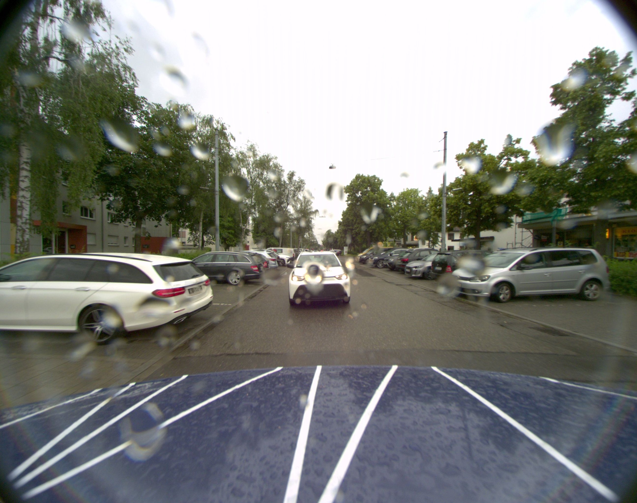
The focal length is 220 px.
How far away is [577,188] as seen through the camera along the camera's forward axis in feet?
40.2

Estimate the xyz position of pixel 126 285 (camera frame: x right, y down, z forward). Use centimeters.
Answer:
(-326, 53, 376)

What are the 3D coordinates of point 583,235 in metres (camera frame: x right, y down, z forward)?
(22.30, -1.53, 18.93)

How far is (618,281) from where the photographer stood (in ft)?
23.9

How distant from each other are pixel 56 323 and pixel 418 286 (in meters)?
11.5

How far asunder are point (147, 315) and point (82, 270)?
4.81 ft

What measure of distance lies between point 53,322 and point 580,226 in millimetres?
28707

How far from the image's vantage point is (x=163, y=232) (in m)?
35.4

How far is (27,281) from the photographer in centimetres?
372

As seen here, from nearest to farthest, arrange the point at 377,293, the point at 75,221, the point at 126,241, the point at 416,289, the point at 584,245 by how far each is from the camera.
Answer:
the point at 377,293 < the point at 416,289 < the point at 584,245 < the point at 75,221 < the point at 126,241

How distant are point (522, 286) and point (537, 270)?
51.1 inches

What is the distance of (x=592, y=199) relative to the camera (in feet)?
36.5

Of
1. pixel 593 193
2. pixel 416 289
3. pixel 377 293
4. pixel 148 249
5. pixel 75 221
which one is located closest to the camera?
pixel 377 293

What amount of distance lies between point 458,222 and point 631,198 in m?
10.4

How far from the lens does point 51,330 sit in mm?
3557

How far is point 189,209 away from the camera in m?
22.0

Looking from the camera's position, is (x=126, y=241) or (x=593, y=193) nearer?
(x=593, y=193)

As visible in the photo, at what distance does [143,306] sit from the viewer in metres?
3.64

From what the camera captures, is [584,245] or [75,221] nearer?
[584,245]

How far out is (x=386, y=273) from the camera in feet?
51.3

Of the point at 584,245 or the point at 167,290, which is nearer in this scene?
the point at 167,290

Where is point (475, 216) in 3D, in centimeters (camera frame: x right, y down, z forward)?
(1475, -357, 2121)

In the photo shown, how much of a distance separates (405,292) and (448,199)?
1470 centimetres
